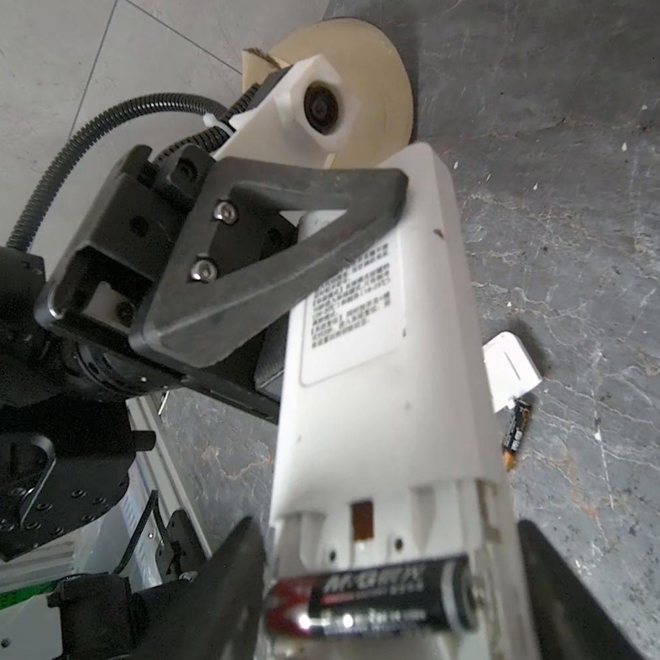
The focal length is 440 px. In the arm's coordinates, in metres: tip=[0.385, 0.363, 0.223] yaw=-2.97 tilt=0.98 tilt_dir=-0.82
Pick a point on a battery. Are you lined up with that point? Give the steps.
Battery: pixel (412, 596)
Where the gripper would land if lowered straight down: (382, 538)
Error right in the picture ≈ 0.016 m
Error up in the picture ≈ -0.005 m
Picture right, in the arm's axes = (cos(yaw), sin(yaw)) = (cos(-2.97), sin(-2.97)) = (-0.985, -0.171)
Picture up, in the arm's axes = (-sin(yaw), cos(yaw)) = (0.171, -0.985)
Move = error right × picture right + error up × picture up = 0.016 × (-0.985, -0.171) + (-0.005) × (0.171, -0.985) = (-0.017, 0.002) m
Target = tip + move = (0.385, 0.363) + (-0.017, 0.002) = (0.368, 0.365) m
Distance to move = √((-0.017)² + 0.002²) = 0.017 m
Lined up (within 0.02 m)? 0.017 < 0.02, so yes
